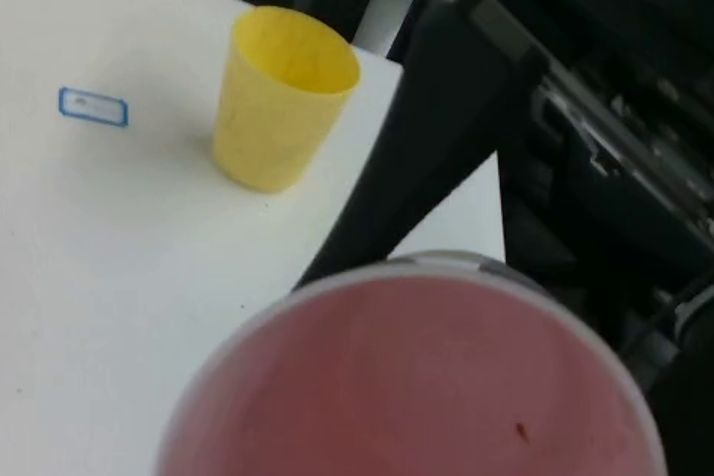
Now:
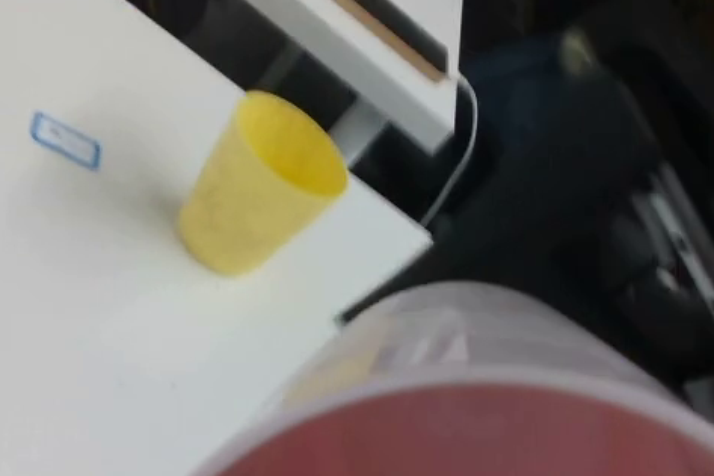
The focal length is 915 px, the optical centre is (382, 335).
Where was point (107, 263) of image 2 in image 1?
[154, 214]
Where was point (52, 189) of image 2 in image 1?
[87, 158]
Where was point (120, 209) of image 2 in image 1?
[156, 158]
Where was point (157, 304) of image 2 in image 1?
[210, 240]
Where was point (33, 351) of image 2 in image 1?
[100, 317]
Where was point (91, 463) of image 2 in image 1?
[174, 405]
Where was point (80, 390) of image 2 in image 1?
[151, 341]
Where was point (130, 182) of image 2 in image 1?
[161, 128]
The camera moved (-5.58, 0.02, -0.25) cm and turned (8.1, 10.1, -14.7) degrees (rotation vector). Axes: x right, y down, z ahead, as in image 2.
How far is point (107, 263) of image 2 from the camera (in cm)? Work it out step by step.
In image 1: (154, 214)
Lens distortion: small
Without the rotation = (154, 214) rotated by (-8.1, -10.1, 14.7) degrees = (3, 262)
Disparity in x = 3 - 107 = -104 px
Pixels from centre = 3 - 382 = -379 px
Depth = (focal length * move right - pixels from centre * move ahead) / disparity = (915 * (-5.58) - (-379) * (-0.25)) / (-104) = (-5105.7 - 94.75) / (-104) = -5200.45 / (-104) = 50.0 cm
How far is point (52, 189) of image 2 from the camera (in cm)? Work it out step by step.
In image 1: (87, 158)
Lens distortion: small
Without the rotation = (87, 158) rotated by (-8.1, -10.1, 14.7) degrees = (-50, 188)
Disparity in x = -50 - 52 = -102 px
Pixels from centre = -50 - 382 = -432 px
Depth = (focal length * move right - pixels from centre * move ahead) / disparity = (915 * (-5.58) - (-432) * (-0.25)) / (-102) = (-5105.7 - 108) / (-102) = -5213.7 / (-102) = 51.1 cm
